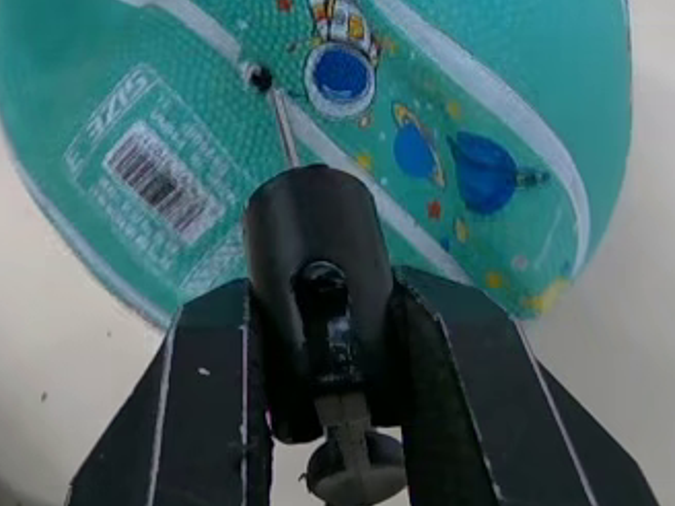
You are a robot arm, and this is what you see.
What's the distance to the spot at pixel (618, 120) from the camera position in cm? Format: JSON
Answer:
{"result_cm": 18.2}
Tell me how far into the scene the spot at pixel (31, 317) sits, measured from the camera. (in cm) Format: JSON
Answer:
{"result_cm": 26.4}
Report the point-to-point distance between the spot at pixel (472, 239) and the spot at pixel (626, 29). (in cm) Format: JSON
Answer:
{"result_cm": 5.6}
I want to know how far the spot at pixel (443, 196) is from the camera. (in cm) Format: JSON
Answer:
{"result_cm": 18.6}
